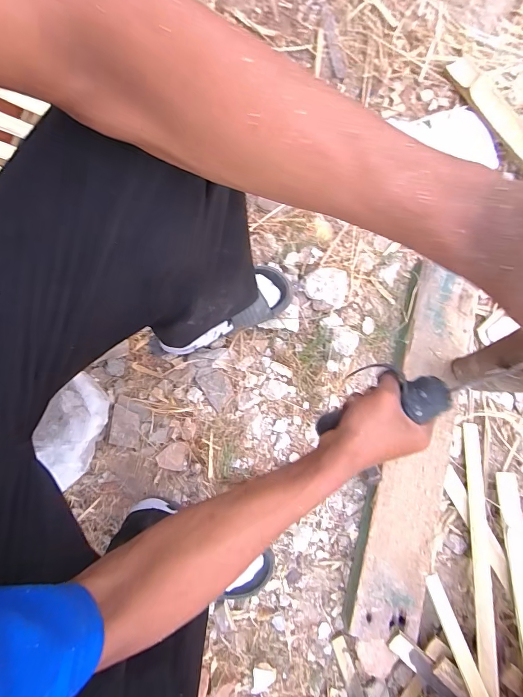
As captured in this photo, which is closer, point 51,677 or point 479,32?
point 51,677

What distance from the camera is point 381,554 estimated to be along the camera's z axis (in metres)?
0.57

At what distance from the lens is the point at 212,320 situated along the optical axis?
0.56m

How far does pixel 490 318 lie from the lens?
0.66 m

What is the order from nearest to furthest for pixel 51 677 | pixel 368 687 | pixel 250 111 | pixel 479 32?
pixel 250 111 → pixel 51 677 → pixel 368 687 → pixel 479 32

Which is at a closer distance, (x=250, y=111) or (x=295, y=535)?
(x=250, y=111)

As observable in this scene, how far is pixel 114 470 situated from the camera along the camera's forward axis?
0.67 meters

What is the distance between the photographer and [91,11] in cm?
14.8

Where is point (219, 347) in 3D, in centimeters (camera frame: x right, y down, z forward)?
(-8.4, -0.2, 69.1)

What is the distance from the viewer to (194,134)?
0.585ft

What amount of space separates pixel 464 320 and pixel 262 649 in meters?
0.67

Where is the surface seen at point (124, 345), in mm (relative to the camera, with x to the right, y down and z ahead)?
(-277, -6, 703)

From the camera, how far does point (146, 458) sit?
657 millimetres

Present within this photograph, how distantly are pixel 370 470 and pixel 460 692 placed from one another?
1.150ft

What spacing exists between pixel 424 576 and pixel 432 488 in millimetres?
143

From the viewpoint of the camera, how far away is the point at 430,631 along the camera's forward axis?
0.58 metres

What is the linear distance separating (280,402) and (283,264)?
26.5 cm

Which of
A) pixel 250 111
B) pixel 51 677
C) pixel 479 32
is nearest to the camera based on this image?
pixel 250 111

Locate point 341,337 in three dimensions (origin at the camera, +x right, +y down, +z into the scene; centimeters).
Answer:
(14.9, -2.2, 65.1)

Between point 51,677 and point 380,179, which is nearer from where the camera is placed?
point 380,179

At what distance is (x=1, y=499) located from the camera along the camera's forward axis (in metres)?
0.30

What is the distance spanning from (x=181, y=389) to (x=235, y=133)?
55.7 cm

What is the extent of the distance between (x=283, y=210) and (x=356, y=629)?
0.76 metres
